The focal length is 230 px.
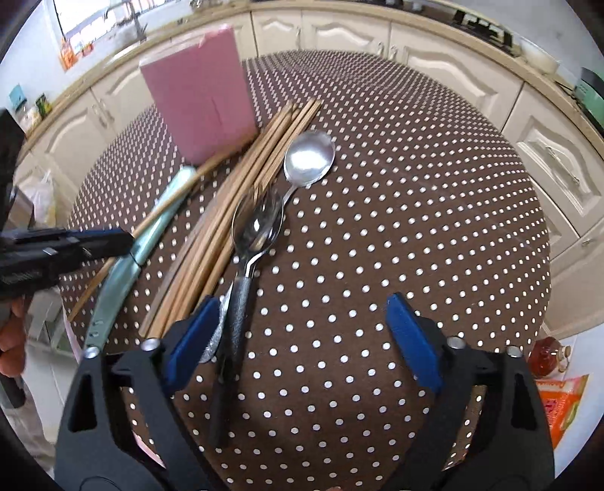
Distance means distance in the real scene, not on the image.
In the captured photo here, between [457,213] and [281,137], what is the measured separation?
0.525ft

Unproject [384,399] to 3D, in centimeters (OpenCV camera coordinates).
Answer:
(4.4, 9.0, 9.7)

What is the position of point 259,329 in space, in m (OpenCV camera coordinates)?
(-0.025, 0.054, 0.123)

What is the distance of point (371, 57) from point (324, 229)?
366 millimetres

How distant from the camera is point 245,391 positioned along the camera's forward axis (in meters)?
0.10

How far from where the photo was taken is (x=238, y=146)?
195 mm

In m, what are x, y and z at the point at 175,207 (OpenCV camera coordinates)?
(-0.102, -0.021, 0.165)

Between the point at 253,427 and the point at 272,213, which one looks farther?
the point at 272,213

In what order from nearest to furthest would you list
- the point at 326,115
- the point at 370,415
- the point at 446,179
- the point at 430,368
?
the point at 430,368
the point at 370,415
the point at 446,179
the point at 326,115

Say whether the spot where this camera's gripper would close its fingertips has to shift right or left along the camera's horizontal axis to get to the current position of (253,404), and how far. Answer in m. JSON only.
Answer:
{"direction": "left", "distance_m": 0.028}

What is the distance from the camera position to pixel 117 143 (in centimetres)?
24.7

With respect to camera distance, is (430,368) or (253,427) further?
(253,427)

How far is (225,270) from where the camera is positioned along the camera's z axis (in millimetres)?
146

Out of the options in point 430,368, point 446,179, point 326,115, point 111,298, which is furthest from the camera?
point 326,115

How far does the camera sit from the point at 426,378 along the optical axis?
0.208 ft

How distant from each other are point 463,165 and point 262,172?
0.597 feet

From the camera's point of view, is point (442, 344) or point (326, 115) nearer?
point (442, 344)

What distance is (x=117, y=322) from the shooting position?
0.13 m

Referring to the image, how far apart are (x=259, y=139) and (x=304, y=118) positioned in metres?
0.05

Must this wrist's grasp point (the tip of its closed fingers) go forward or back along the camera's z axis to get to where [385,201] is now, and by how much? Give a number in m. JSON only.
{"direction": "forward", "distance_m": 0.028}

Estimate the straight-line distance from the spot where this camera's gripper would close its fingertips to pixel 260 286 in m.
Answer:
0.03

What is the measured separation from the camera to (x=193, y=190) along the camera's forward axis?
0.581 ft

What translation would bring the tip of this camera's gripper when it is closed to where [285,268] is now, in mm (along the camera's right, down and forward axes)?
(-11, -16, 10)

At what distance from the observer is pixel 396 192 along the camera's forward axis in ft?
0.53

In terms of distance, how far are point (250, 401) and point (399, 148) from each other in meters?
0.22

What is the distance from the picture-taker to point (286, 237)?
0.15 m

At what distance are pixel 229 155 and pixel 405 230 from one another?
0.514 feet
